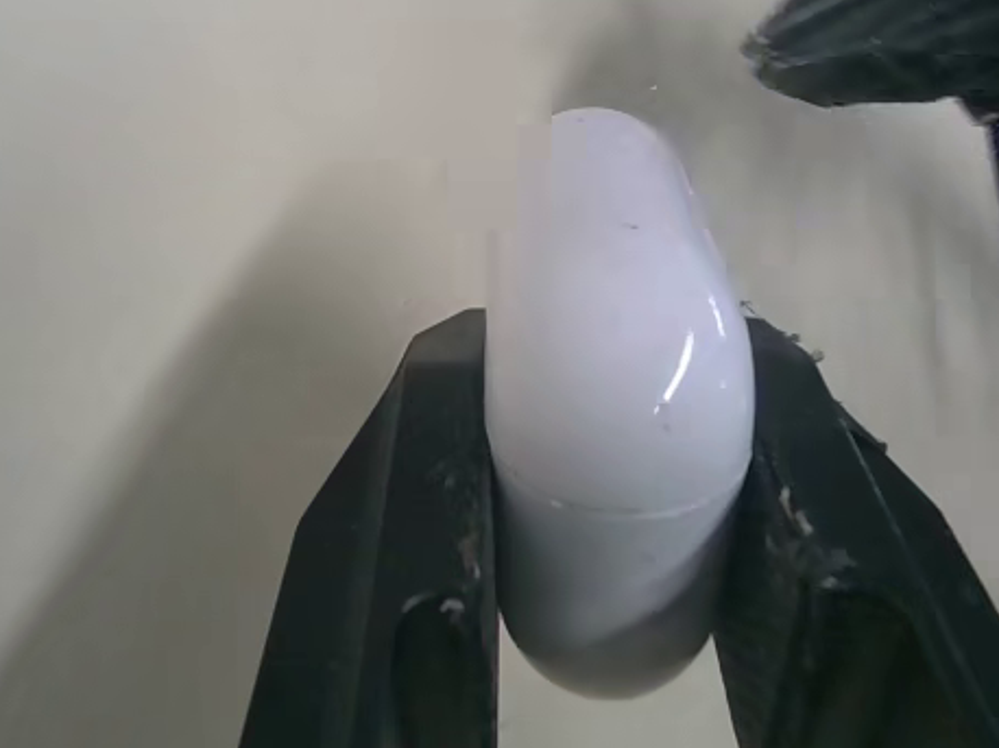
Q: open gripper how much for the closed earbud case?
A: 0.8 in.
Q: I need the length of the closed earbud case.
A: 2.0 in.
